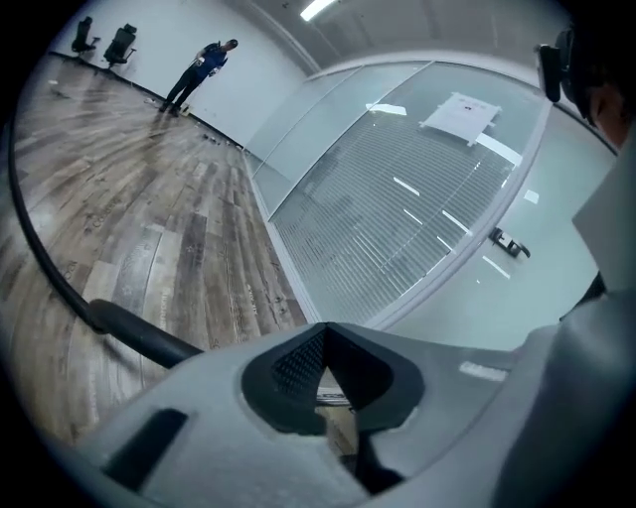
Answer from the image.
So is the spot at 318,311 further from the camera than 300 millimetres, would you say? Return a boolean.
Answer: True
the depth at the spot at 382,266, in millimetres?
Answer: 629
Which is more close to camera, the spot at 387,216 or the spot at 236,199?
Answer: spot at 387,216
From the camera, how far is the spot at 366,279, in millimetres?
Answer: 657
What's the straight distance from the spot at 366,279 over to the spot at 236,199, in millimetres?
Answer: 1220
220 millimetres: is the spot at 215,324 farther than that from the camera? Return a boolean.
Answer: True
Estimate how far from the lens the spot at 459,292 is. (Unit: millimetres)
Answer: 417
